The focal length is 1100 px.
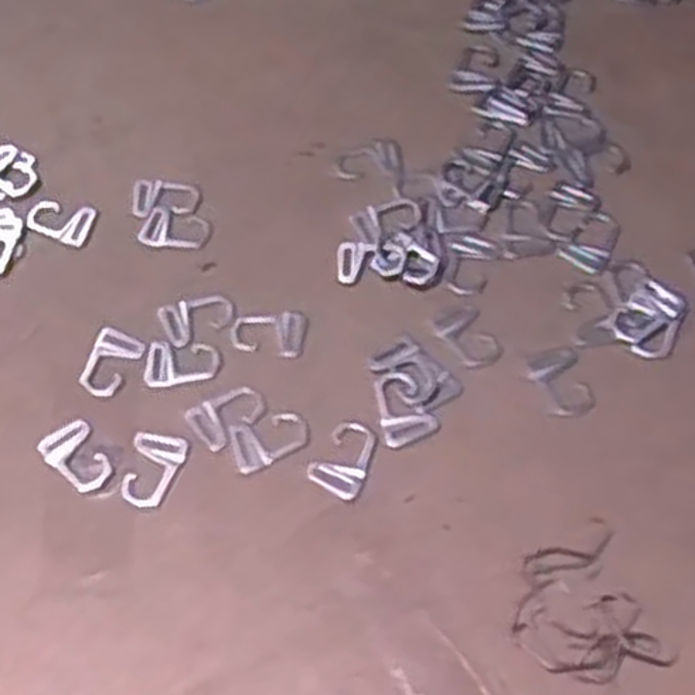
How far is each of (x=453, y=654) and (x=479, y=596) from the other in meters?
0.03

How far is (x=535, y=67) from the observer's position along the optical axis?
0.74m

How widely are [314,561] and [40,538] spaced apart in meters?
0.15

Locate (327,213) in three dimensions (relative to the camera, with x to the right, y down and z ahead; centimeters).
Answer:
(-1.3, -8.5, 69.3)

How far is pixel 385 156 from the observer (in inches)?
27.67

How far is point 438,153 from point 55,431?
29.3 centimetres

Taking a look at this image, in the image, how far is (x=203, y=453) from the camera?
608 mm

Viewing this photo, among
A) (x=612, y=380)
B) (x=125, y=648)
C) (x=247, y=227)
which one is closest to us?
(x=125, y=648)

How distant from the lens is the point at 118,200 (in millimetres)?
702

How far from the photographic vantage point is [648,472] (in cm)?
59.5

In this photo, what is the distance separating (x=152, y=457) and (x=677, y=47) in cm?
45.2

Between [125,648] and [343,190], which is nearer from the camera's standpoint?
[125,648]

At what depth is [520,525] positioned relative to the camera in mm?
579

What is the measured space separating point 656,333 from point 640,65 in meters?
0.21

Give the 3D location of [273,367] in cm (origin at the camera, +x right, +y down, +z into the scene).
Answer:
(-4.2, 1.1, 63.3)

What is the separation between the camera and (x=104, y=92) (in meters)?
0.74

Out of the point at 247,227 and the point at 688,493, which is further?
the point at 247,227

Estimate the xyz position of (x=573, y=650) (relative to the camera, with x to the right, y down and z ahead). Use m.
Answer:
(0.110, 0.146, 0.545)

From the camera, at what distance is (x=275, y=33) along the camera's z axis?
0.78 meters

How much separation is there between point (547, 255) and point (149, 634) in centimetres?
31.5

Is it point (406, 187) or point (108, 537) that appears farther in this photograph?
point (406, 187)

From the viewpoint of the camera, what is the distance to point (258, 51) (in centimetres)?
76.6

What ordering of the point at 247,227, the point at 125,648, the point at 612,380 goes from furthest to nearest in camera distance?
the point at 247,227 → the point at 612,380 → the point at 125,648
